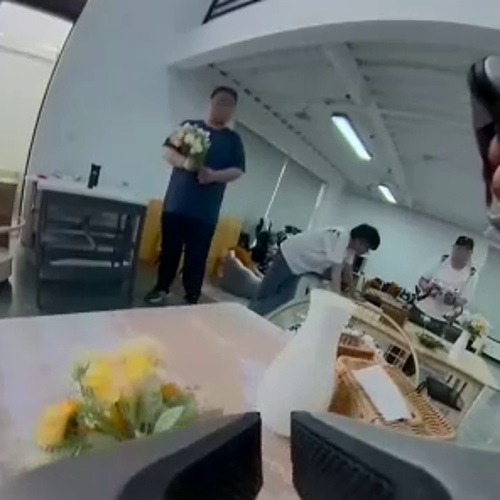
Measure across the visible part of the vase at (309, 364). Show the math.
Actual span ≈ 7.4 cm
Endpoints: (281, 352), (335, 376)
Span in pixels = sqrt((335 - 281)^2 + (376 - 352)^2) = 59 px
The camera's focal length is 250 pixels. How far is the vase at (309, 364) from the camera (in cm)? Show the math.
Depth = focal length * actual span / span in pixels = 250 * 7.4 / 59 = 31.4 cm
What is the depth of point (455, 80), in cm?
145.4
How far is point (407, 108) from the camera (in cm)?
219.2
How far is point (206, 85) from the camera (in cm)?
274.8
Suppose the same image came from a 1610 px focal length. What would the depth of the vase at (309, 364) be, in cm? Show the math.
Depth = focal length * actual span / span in pixels = 1610 * 7.4 / 59 = 201.9 cm
